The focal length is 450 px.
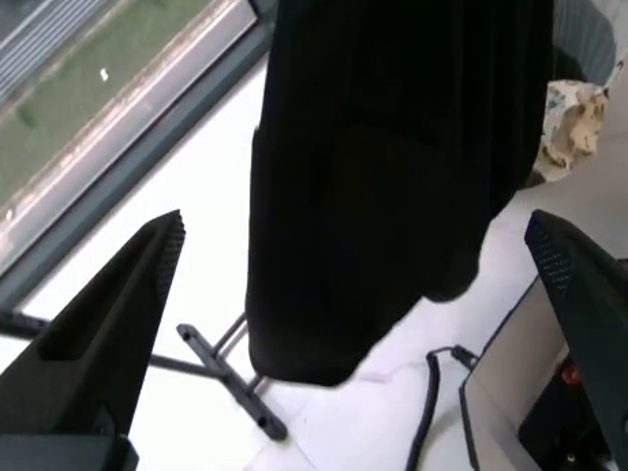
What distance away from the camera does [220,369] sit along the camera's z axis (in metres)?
1.049

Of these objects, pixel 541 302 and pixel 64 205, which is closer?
pixel 541 302

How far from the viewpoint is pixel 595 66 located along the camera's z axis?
32.91 inches

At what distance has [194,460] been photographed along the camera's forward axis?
1043 millimetres

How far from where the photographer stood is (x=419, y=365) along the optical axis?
0.986m

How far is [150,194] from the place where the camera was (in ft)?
4.488

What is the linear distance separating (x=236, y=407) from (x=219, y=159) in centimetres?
70.8

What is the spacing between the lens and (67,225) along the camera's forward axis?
1.334 metres

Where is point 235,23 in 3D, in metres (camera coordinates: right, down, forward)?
(-0.251, -0.679, 1.422)

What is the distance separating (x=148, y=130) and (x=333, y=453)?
41.80 inches

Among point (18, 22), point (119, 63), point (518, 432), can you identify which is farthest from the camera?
point (119, 63)

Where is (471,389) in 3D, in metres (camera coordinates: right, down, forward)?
(0.262, 0.256, 0.739)

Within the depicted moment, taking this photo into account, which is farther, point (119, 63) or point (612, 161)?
point (119, 63)

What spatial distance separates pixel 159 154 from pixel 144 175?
79mm

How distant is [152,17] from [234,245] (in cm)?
66.6

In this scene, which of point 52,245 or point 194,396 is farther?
point 52,245

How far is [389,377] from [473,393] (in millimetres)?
279

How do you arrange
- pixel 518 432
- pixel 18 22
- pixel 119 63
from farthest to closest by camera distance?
1. pixel 119 63
2. pixel 18 22
3. pixel 518 432

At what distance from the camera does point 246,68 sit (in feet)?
4.700

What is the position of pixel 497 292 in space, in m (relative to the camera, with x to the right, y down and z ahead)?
(0.413, 0.128, 1.001)

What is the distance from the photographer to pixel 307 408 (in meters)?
1.017

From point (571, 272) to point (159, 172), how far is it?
1.352 metres

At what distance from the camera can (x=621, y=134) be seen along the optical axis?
41.54 inches
